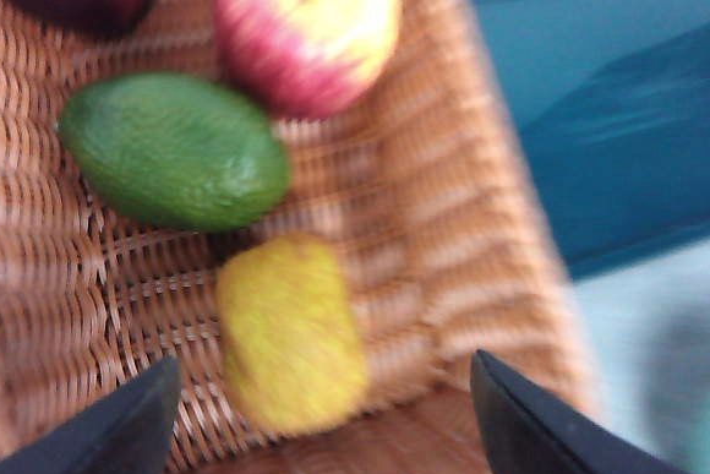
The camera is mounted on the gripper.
The distance separating the flat green fruit from the fingertips is 104 mm.
In the plane at right angles to the fingers, the tool must move to align with the red-and-yellow apple by 8 mm to the left and 75 mm up.
The side-to-side move that centers the gripper on the wicker basket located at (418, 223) is 38 mm to the right.
The yellowish fruit is positioned to the gripper's left.
The forward distance from the fingertips along the approach axis to the red-and-yellow apple is 100 mm.
Moving straight along its axis, the tool tip reaches the level of the yellowish fruit after 59 mm.
